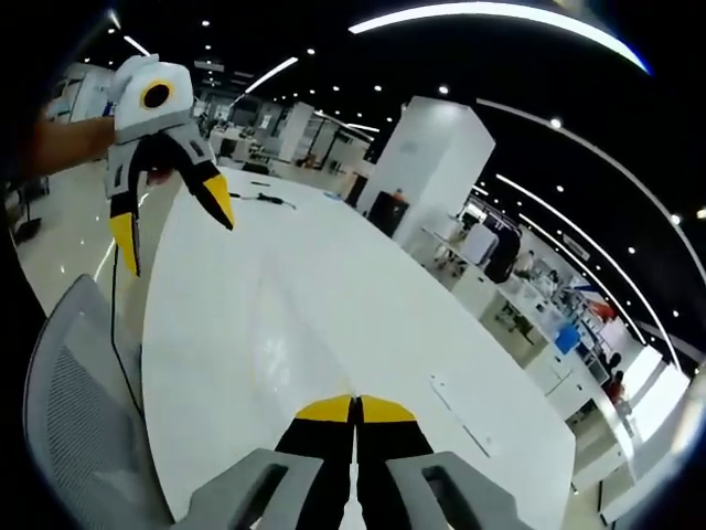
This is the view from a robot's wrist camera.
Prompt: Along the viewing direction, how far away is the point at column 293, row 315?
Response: about 50.6 cm

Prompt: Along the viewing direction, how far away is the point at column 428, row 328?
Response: about 72.3 cm

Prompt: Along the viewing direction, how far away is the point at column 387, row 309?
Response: about 70.7 cm

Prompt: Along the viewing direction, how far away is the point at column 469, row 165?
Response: about 256.0 cm

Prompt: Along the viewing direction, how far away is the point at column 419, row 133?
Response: about 243.3 cm

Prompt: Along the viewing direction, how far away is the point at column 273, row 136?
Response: about 491.2 cm

